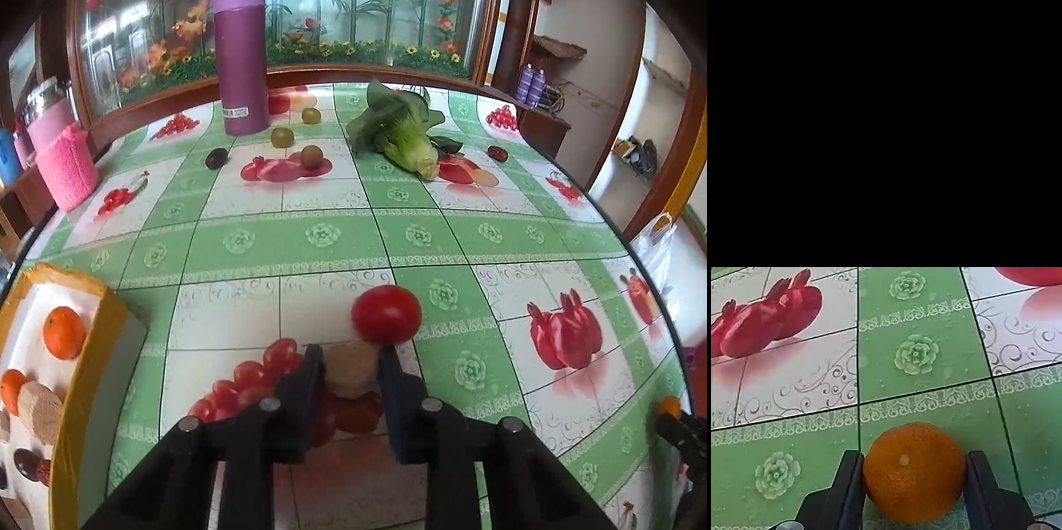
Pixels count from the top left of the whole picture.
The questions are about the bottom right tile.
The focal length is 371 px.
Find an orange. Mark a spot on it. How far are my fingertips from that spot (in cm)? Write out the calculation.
Where the fingertips would meet: at (912, 467), depth ≈ 12.9 cm
Orange: at (914, 480), depth ≈ 10.3 cm
Ahead = object depth - fingertip depth = 10.3 - 12.9 = -2.6 cm
Right of the fingertips ≈ 0.0 cm
Down from the fingertips ≈ -0.3 cm
Distance = sqrt(ahead^2 + right^2 + down^2) = sqrt((-2.6)^2 + 0.0^2 + (-0.3)^2) = 2.6 cm
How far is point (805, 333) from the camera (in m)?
0.195
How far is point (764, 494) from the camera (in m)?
0.143
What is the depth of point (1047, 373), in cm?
14.5
